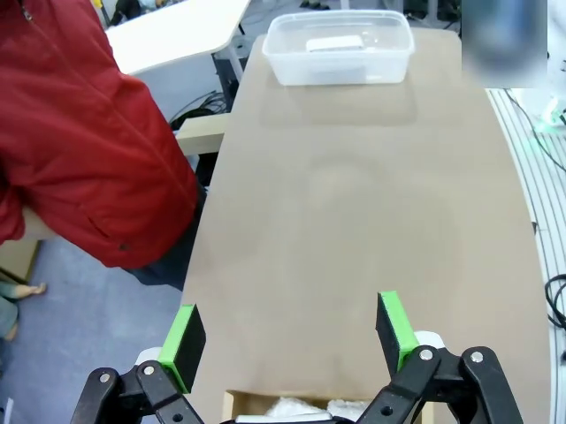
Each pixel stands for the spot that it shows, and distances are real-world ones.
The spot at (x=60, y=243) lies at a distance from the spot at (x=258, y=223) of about 2.08 m.
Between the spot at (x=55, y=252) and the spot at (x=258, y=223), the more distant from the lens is the spot at (x=55, y=252).
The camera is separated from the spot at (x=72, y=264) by 1.79 m.
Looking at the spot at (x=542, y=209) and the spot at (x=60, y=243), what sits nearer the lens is the spot at (x=542, y=209).
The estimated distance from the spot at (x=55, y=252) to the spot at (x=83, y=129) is 1.98 m.
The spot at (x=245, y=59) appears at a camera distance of 1.57 m.
